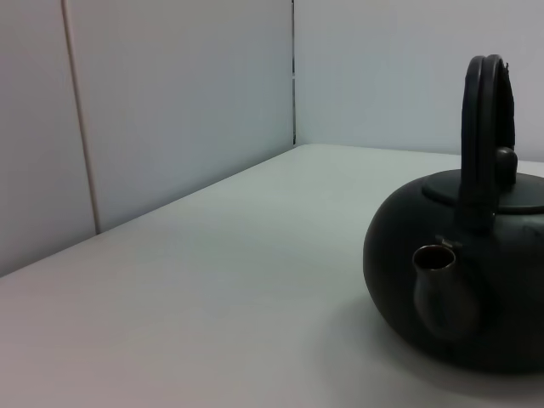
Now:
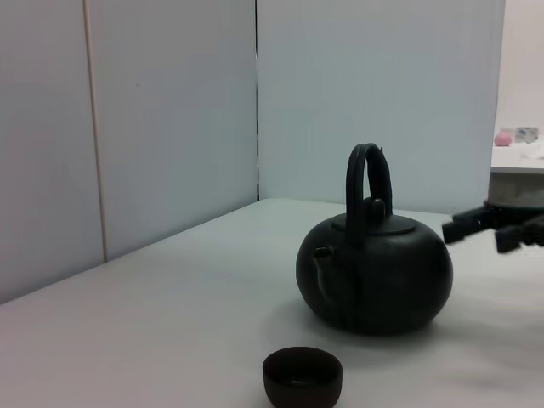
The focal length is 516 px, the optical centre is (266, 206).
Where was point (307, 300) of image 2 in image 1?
[383, 311]
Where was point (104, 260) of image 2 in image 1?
[96, 231]
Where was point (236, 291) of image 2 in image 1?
[271, 283]
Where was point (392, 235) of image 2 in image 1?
[539, 212]
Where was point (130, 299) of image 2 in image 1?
[121, 296]
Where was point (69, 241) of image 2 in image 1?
[42, 211]
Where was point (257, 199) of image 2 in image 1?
[294, 144]
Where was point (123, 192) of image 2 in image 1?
[117, 141]
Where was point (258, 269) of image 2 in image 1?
[300, 245]
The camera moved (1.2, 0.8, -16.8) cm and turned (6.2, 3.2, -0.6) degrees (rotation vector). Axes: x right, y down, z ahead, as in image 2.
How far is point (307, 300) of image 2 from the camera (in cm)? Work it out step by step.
In image 1: (383, 311)
Lens distortion: small
Corrected for the turn = (383, 311) rotated by (-6.2, -3.2, 0.6) degrees = (354, 370)
Parallax in y = 370 − 300 = 70 px
Pixels from centre = 370 − 206 = 164 px
Depth = (focal length × move down − pixels from centre × move ahead) ÷ parallax = (516 × 0.8 − 164 × (-16.8)) ÷ 70 = (412.8 − (-2755.2)) ÷ 70 = 3168 ÷ 70 = 45.3 cm
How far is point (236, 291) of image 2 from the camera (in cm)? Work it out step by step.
In image 1: (271, 283)
Lens distortion: small
Corrected for the turn = (271, 283) rotated by (-6.2, -3.2, 0.6) degrees = (241, 341)
Parallax in y = 341 − 291 = 50 px
Pixels from centre = 341 − 206 = 135 px
Depth = (focal length × move down − pixels from centre × move ahead) ÷ parallax = (516 × 0.8 − 135 × (-16.8)) ÷ 50 = (412.8 − (-2268)) ÷ 50 = 2680.8 ÷ 50 = 53.6 cm
